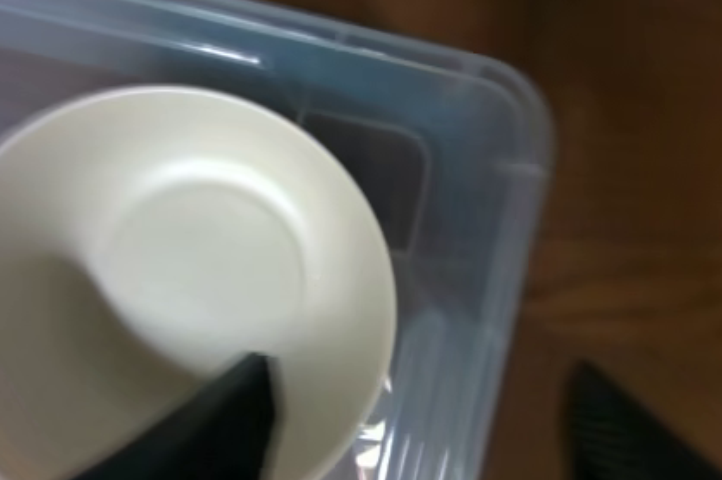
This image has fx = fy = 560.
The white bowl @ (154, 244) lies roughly nine inches from the fingertips.
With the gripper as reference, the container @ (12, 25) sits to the left.
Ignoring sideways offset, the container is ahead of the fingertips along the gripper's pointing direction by nine inches.
